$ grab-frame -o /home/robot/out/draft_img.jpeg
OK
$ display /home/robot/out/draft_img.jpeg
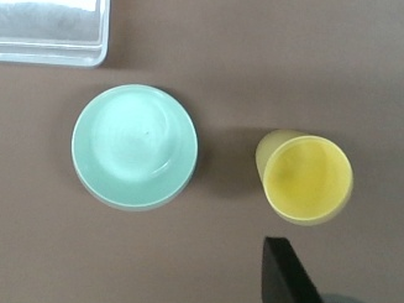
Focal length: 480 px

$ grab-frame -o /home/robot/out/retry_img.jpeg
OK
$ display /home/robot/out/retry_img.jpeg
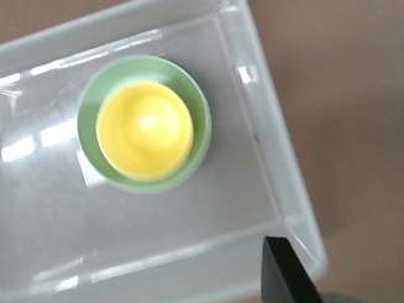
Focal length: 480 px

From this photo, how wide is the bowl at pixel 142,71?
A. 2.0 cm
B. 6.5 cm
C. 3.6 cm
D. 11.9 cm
D.
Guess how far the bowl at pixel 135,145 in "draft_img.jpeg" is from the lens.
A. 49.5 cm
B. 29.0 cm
A.
